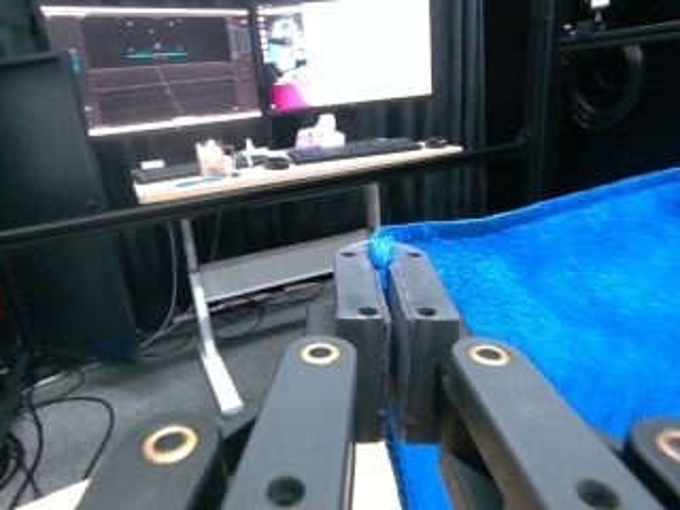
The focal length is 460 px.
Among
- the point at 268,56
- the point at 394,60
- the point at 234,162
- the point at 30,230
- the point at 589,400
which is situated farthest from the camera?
the point at 394,60

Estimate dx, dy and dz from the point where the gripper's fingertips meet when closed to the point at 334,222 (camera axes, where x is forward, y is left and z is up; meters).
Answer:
(2.165, 0.035, 0.170)

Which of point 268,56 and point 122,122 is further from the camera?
point 268,56

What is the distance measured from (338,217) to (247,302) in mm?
605

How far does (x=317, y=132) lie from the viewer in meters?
1.575

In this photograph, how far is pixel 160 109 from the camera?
4.698ft

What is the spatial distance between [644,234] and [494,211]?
1511 millimetres

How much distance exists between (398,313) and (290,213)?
2.081 m

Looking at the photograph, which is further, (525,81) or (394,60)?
(394,60)

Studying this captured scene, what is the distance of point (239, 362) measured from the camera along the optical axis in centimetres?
174.2

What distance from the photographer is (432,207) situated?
2624mm

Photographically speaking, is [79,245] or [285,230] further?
[285,230]

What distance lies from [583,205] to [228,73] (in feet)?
5.039

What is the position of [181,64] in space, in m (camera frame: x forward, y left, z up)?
(1.440, 0.500, 0.600)

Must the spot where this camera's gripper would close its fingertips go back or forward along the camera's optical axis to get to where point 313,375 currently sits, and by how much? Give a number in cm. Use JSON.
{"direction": "back", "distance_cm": 4.6}

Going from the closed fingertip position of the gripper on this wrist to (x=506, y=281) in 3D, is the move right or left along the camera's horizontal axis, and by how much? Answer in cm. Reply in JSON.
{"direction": "right", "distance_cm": 5.3}

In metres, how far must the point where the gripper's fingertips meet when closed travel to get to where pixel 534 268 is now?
0.090

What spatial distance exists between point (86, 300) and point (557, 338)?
1622mm

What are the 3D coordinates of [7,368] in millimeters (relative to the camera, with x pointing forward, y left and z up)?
(1550, 1142, -390)

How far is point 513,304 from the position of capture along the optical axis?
16.8cm

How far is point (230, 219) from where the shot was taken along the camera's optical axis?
1992 mm

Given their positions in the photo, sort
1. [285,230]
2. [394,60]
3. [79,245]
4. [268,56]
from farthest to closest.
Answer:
[285,230]
[394,60]
[268,56]
[79,245]

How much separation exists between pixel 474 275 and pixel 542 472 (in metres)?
0.120

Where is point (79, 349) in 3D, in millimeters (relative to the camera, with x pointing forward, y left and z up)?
(1608, 923, -335)

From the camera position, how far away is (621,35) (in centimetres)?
121.0

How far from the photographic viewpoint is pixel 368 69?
1.682 metres

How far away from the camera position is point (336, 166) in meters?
1.347
